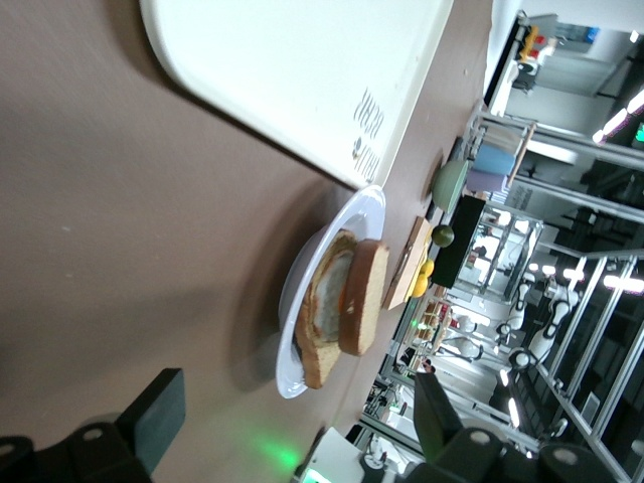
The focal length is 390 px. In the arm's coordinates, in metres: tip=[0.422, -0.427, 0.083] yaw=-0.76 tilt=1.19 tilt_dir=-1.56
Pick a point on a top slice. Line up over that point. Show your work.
Top slice: at (363, 298)
Where the gripper would land: (147, 307)
Offset right in the picture ≈ 0.128 m
Offset up in the picture ≈ -0.106 m, after correcting for the viewing angle (in raw pixels, the point is above the landing spot)
Picture right, in the arm's axes = (cos(yaw), sin(yaw)) = (cos(-0.76), sin(-0.76)) = (0.725, -0.689)
Picture up, in the arm's axes = (-sin(yaw), cos(yaw)) = (0.689, 0.725)
Move = offset right * picture right + offset up * picture up = 0.128 * (0.725, -0.689) + (-0.106) * (0.689, 0.725) = (0.020, -0.165) m
Goal = tip + move = (0.422, -0.427) + (0.020, -0.165) = (0.442, -0.592) m
Length of the move = sqrt(0.020^2 + (-0.165)^2) = 0.166 m
Already lined up (within 0.02 m)? 0.166 >= 0.02, so no
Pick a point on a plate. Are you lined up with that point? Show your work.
Plate: at (292, 377)
Where the gripper would land: (147, 307)
Offset right in the picture ≈ 0.068 m
Offset up in the picture ≈ -0.184 m
Picture right, in the arm's axes = (cos(yaw), sin(yaw)) = (cos(-0.76), sin(-0.76)) = (0.725, -0.689)
Picture up, in the arm's axes = (-sin(yaw), cos(yaw)) = (0.689, 0.725)
Move = offset right * picture right + offset up * picture up = 0.068 * (0.725, -0.689) + (-0.184) * (0.689, 0.725) = (-0.077, -0.180) m
Goal = tip + move = (0.422, -0.427) + (-0.077, -0.180) = (0.345, -0.607) m
Length of the move = sqrt((-0.077)^2 + (-0.180)^2) = 0.196 m
Lined up (within 0.02 m)? 0.196 >= 0.02, so no
